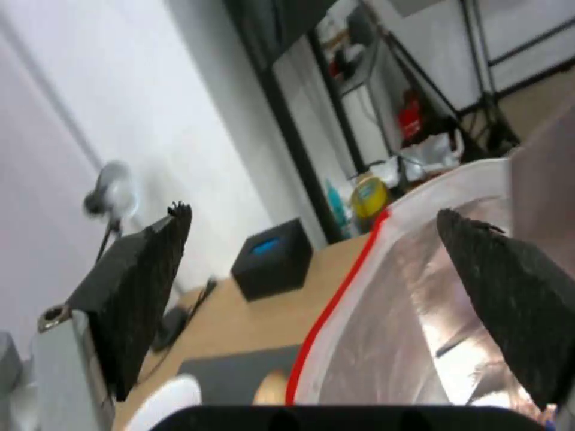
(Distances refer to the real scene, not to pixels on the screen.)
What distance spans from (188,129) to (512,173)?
762mm

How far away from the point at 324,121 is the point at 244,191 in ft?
1.899

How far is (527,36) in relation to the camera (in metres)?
2.238

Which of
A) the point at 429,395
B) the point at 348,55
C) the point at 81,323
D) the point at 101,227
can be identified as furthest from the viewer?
the point at 348,55

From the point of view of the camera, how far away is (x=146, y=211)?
1.026 metres

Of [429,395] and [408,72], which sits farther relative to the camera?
[408,72]

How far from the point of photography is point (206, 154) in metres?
0.836

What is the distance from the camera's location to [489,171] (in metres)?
0.243

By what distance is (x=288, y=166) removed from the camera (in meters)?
1.006

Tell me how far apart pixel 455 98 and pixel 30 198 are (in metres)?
2.939

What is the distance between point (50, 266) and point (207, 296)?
583mm

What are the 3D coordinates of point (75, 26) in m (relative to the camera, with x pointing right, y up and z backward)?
(-0.574, 0.381, -0.783)

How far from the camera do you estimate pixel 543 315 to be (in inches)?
2.93

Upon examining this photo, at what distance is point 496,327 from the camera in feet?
0.293

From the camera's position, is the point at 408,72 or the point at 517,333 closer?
the point at 517,333

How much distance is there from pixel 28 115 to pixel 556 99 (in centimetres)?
298.1

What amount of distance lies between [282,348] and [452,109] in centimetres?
251.8

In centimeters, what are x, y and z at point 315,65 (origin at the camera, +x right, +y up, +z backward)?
(12.7, 49.5, -129.2)

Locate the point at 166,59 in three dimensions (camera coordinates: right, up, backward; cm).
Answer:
(-31.1, 29.7, -74.3)

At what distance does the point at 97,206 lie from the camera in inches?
31.01

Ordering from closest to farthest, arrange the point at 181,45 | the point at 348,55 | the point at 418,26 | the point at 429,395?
1. the point at 429,395
2. the point at 181,45
3. the point at 348,55
4. the point at 418,26

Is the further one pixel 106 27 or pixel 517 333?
pixel 106 27

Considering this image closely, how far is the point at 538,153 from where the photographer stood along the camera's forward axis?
0.730 feet
